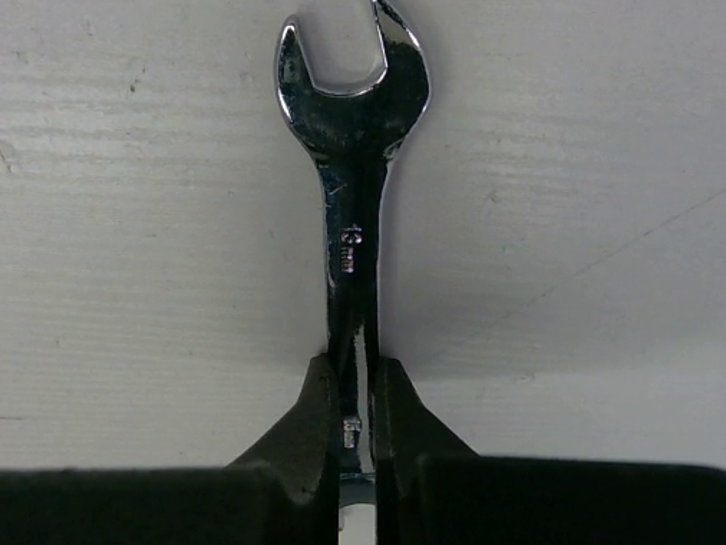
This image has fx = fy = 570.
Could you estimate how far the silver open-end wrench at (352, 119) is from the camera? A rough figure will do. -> 11 cm
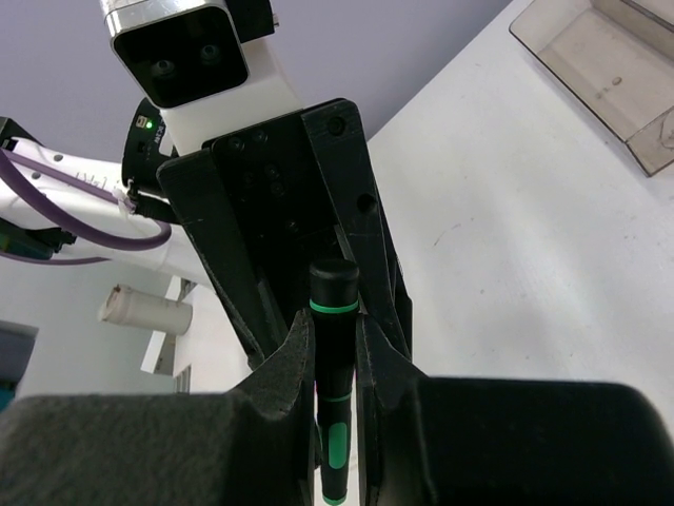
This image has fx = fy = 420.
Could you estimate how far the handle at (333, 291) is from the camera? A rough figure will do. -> 13 cm
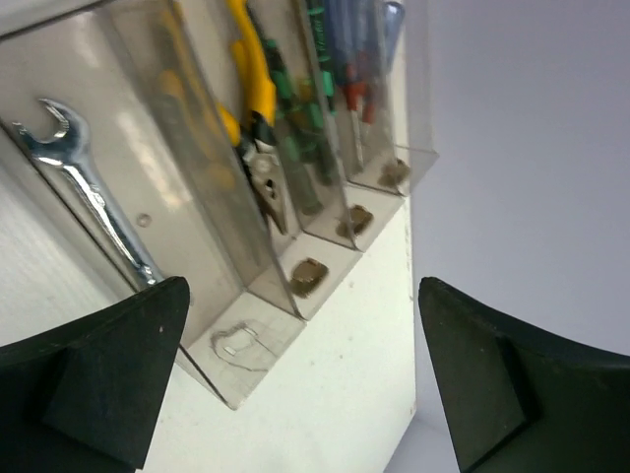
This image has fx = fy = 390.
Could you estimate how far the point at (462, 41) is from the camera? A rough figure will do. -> 39 cm
